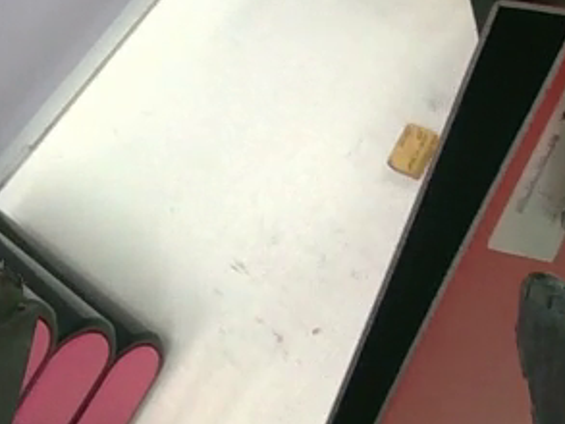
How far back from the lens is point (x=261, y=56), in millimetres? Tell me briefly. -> Seen from the camera, point (x=261, y=56) lies at a depth of 643 mm.
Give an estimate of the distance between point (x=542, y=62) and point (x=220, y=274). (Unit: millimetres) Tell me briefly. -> Measured in 3D, the distance from point (x=542, y=62) to point (x=220, y=274) is 419 mm.
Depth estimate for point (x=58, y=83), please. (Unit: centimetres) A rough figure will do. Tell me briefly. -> Measured from the camera, point (x=58, y=83) is 73 cm away.
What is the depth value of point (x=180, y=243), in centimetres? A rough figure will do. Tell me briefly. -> Point (x=180, y=243) appears at a camera distance of 63 cm.
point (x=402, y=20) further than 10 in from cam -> yes
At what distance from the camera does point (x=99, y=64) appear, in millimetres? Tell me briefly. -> Measured from the camera, point (x=99, y=64) is 713 mm away.
